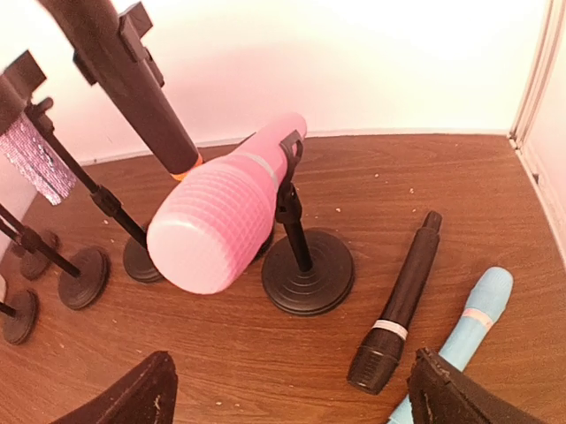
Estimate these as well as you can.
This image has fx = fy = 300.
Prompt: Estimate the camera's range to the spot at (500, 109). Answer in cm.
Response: Roughly 44.0 cm

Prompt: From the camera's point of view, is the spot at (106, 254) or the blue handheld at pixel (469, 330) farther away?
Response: The spot at (106, 254)

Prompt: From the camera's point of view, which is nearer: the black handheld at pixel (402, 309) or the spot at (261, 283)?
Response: The black handheld at pixel (402, 309)

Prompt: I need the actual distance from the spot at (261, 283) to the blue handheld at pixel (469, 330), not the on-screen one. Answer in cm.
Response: Roughly 24.7 cm

